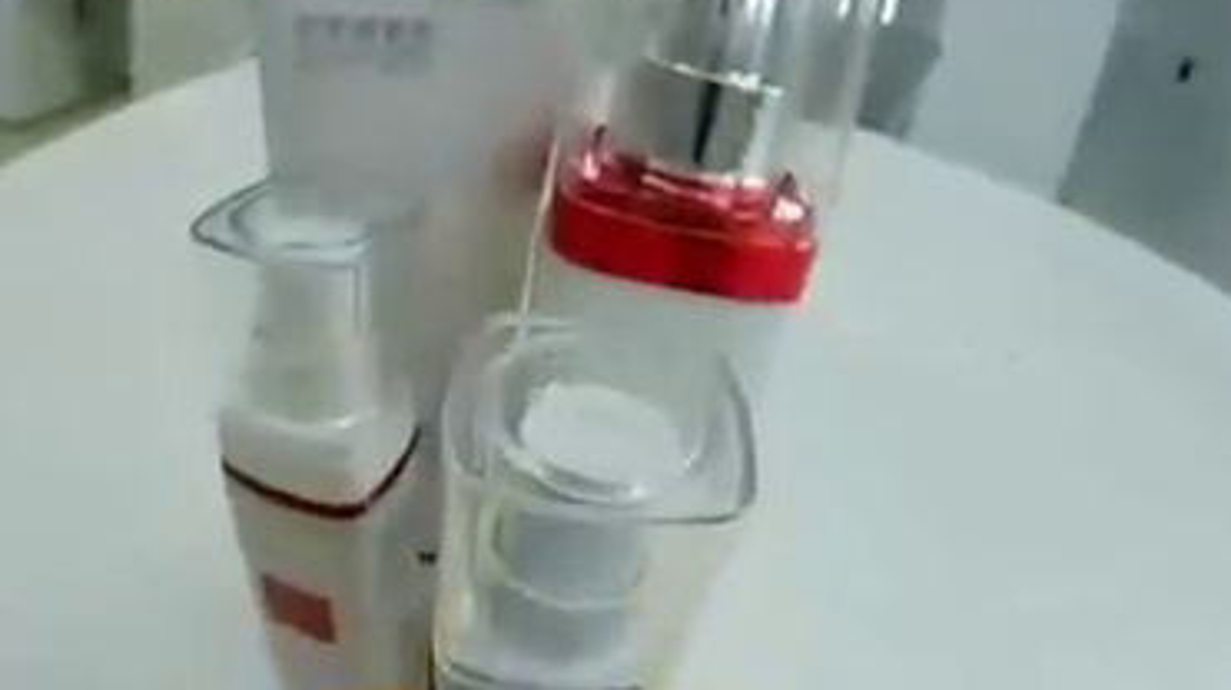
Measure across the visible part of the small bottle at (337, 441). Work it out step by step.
Physical span ~ 3.0 cm
Endpoints: (224, 458), (415, 430)
Apparent span = sqrt((415 - 224)**2 + (458 - 430)**2) = 193 px
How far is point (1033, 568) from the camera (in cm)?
21.3
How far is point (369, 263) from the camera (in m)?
0.10
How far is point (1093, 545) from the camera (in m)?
0.23
